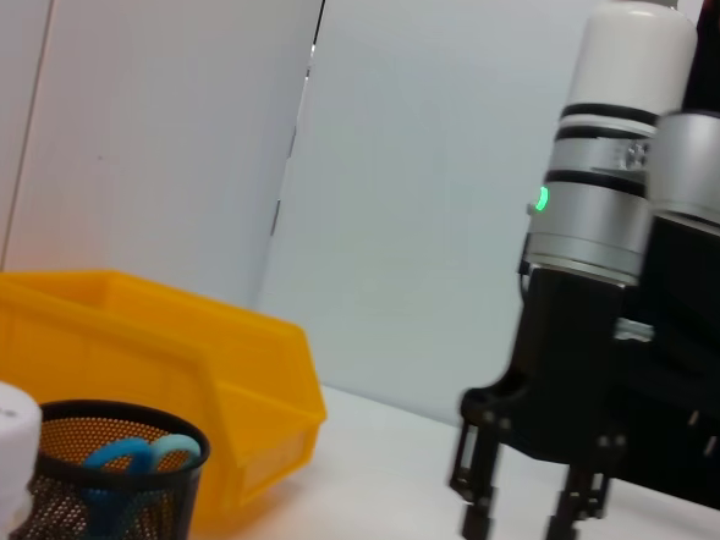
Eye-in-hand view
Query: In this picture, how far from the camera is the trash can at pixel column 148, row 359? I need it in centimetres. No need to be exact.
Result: Approximately 45 centimetres.
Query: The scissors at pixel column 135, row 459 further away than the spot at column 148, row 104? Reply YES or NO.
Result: NO.
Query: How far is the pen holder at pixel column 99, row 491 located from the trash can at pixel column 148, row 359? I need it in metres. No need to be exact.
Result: Approximately 0.17 metres.
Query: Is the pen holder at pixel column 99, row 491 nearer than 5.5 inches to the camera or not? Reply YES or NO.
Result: NO.
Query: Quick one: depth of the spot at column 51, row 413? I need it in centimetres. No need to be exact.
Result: Approximately 34 centimetres.
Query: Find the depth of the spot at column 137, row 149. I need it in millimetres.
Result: Approximately 622 millimetres.
